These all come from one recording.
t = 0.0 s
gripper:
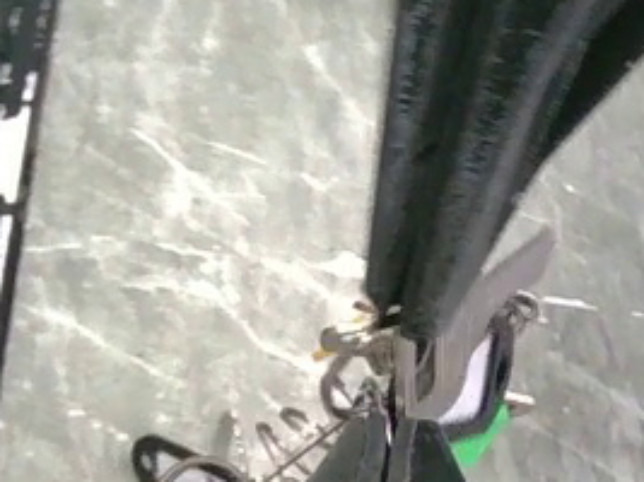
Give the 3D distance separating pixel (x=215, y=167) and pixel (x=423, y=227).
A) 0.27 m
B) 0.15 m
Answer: A
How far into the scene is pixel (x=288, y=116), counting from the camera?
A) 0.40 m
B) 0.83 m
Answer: A
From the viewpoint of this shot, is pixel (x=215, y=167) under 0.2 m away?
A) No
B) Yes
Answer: A
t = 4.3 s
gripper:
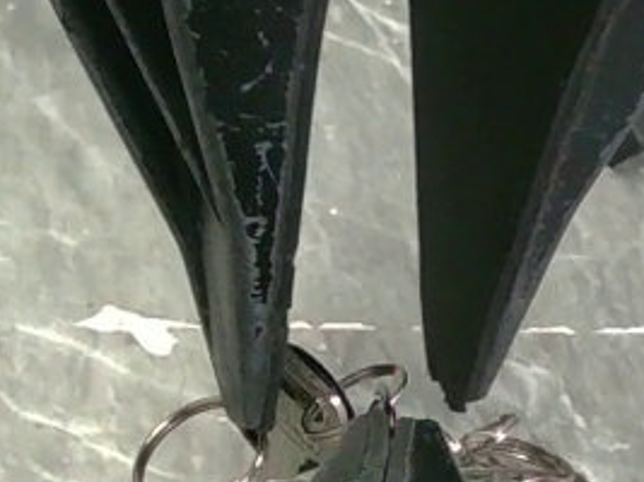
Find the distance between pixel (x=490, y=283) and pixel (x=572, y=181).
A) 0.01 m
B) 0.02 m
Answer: B
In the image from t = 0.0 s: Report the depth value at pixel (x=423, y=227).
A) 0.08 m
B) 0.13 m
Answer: B
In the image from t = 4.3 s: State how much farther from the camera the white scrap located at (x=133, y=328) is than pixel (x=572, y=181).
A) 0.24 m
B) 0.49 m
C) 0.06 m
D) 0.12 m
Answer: A
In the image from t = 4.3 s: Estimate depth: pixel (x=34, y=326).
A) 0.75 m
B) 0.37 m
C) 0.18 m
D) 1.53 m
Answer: B
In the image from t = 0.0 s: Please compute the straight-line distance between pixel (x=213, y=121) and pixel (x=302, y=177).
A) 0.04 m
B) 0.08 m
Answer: A
